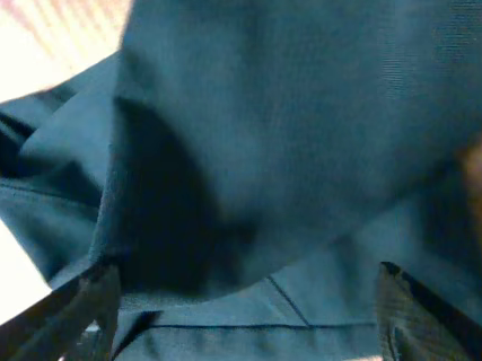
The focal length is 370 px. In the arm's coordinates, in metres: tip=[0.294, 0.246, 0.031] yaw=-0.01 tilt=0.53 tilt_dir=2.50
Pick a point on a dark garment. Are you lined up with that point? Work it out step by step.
Dark garment: pixel (231, 164)
Going straight down, the gripper lands at: (289, 247)
Gap right in the image ≈ -0.019 m
Gap up in the image ≈ 0.028 m
Image right, in the arm's axes = (cos(yaw), sin(yaw)) = (cos(-0.01), sin(-0.01)) = (1.000, -0.010)
Image up, in the arm's axes = (-sin(yaw), cos(yaw)) = (0.010, 1.000)
Move = gap right · image right + gap up · image up = -0.019 · (1.000, -0.010) + 0.028 · (0.010, 1.000) = (-0.019, 0.028) m
Target = tip + move = (0.294, 0.246) + (-0.019, 0.028) = (0.275, 0.274) m
Distance to move = √((-0.019)² + 0.028²) = 0.034 m
Lined up (within 0.02 m)? 0.034 ≥ 0.02, so no
